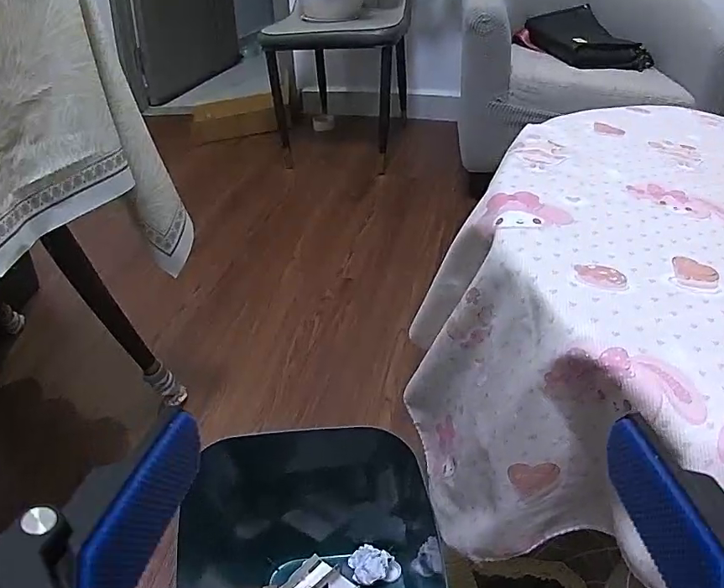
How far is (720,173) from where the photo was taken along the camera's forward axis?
352 millimetres

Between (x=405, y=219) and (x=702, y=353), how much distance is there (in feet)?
3.62

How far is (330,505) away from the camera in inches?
22.76

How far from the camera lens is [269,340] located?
3.236 feet

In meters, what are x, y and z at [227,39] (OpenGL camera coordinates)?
(-0.790, 1.436, -2.628)

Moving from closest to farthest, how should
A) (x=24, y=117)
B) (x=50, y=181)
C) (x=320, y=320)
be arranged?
1. (x=24, y=117)
2. (x=50, y=181)
3. (x=320, y=320)

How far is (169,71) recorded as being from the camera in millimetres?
2273

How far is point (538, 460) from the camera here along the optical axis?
256mm

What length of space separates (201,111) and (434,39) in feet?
2.92

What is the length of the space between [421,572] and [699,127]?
0.61m

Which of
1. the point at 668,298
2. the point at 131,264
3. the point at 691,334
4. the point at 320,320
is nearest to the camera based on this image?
the point at 691,334

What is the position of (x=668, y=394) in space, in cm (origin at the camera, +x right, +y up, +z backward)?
(13.0, -4.5, -19.0)

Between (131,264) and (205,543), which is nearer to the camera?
(205,543)

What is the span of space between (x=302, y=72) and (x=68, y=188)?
4.950 ft

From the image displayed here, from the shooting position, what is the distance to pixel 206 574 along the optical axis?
44.1 cm

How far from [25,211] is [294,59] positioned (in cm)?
155.7

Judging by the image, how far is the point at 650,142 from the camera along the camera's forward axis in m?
0.40

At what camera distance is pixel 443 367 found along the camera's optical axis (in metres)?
0.36

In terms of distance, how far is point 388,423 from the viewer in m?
0.82

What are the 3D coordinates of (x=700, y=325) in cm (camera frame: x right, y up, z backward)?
(17.0, -1.8, -22.0)

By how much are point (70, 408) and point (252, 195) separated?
2.628 feet

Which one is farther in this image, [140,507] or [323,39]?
[323,39]

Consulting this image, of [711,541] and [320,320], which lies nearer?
[711,541]
